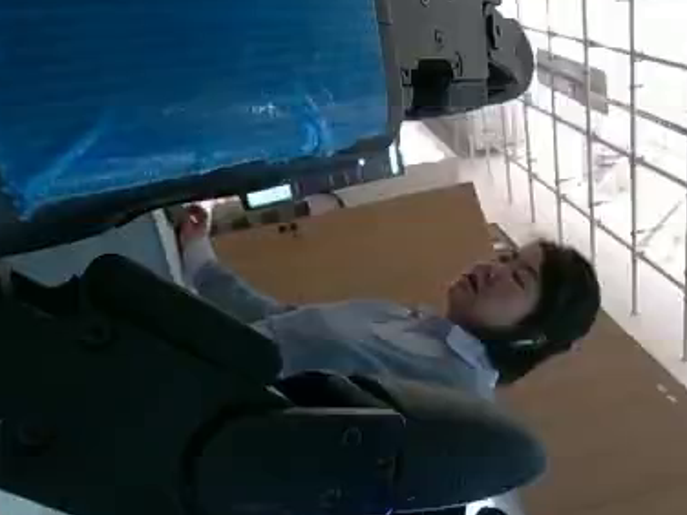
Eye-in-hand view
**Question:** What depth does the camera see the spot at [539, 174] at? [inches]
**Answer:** Approximately 204.4 in.

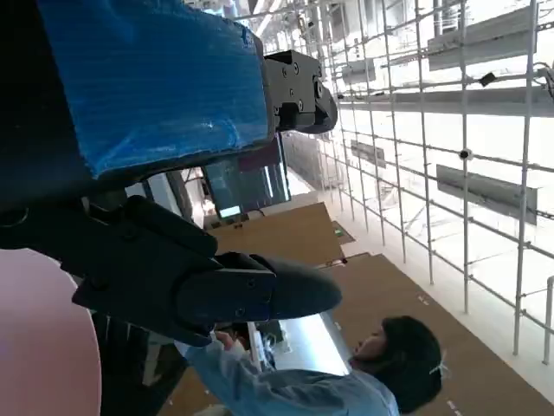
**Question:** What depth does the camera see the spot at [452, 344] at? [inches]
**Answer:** Approximately 103.6 in.

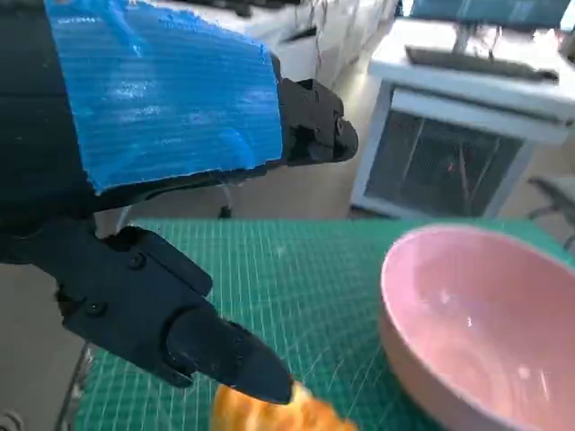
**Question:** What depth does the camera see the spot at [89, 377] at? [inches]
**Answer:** Approximately 10.8 in.

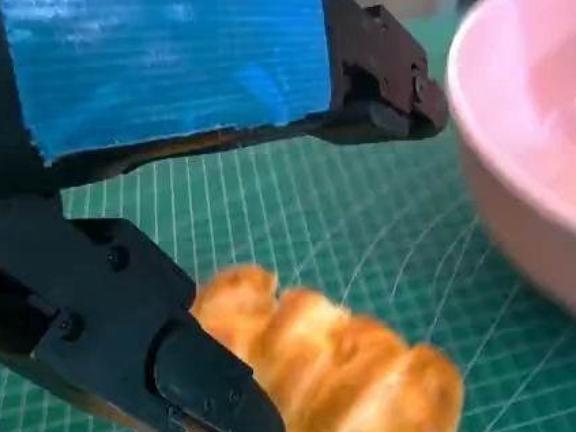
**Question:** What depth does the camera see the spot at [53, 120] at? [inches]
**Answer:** Approximately 2.2 in.

